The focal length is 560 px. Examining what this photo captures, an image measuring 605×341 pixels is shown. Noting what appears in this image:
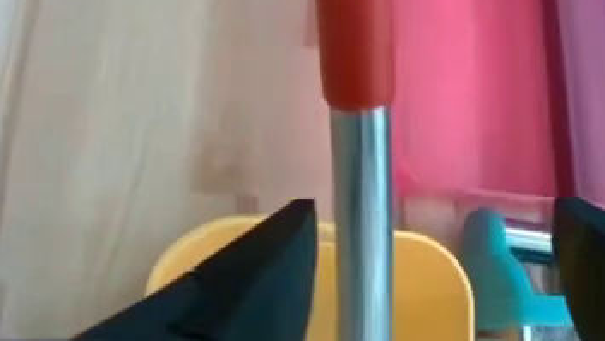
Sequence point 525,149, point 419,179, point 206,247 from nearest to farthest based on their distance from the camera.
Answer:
point 206,247 → point 419,179 → point 525,149

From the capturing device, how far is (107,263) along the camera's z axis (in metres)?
0.283

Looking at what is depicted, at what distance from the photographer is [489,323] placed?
0.286 metres

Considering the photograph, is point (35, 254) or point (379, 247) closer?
point (379, 247)

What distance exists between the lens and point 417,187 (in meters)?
0.351

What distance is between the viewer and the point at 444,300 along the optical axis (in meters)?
0.265

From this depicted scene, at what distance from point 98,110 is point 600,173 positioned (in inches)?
12.29

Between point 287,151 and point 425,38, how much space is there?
13.4 cm

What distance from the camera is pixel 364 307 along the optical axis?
11.3 cm

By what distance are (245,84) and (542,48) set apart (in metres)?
0.243

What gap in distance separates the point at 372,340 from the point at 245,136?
0.218m

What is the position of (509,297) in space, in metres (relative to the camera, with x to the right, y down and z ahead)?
(0.107, 0.066, 0.281)

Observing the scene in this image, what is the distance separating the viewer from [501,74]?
1.301 ft

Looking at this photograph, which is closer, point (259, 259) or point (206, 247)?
point (259, 259)

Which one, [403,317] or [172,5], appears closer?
[403,317]

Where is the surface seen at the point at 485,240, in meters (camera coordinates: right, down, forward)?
(0.103, 0.040, 0.307)

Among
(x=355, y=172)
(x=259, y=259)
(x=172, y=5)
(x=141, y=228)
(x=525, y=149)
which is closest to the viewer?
(x=259, y=259)

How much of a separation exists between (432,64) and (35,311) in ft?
0.878

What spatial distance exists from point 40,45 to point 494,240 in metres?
0.254

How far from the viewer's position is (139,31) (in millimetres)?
310

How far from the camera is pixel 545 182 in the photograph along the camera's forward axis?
1.277 feet

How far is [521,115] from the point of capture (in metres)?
0.396

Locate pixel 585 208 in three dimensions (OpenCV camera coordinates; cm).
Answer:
(5.0, 0.7, 9.3)
